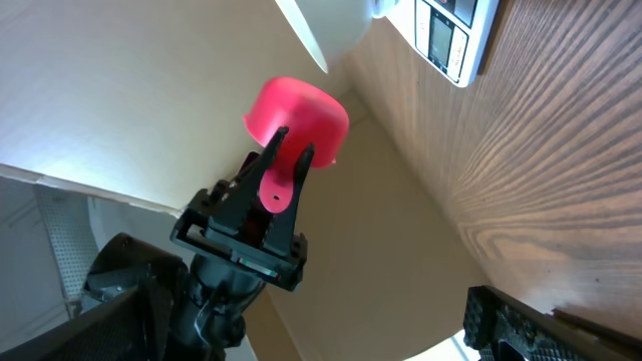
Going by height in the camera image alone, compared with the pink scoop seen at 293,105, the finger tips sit lower.
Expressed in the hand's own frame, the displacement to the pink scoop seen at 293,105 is 1.9 centimeters left, 2.0 centimeters up and 17.3 centimeters forward.
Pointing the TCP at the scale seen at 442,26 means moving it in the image up.
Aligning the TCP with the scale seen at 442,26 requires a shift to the right.
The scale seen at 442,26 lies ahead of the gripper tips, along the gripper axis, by 19.4 centimeters.
